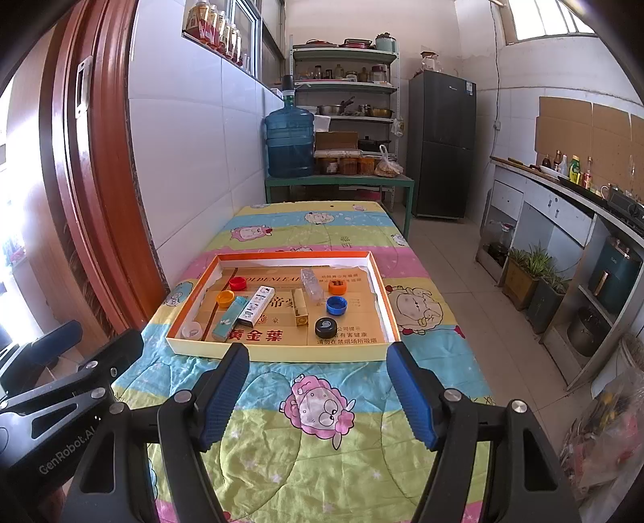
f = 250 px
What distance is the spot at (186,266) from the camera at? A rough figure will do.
around 51 cm
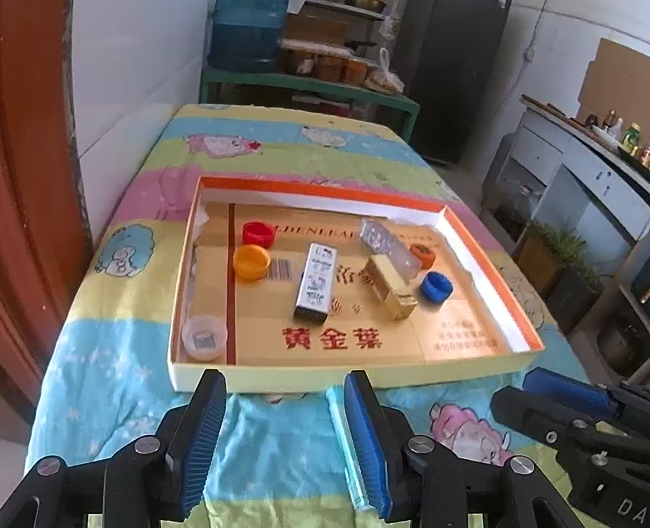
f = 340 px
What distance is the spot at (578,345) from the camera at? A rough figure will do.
around 107 cm
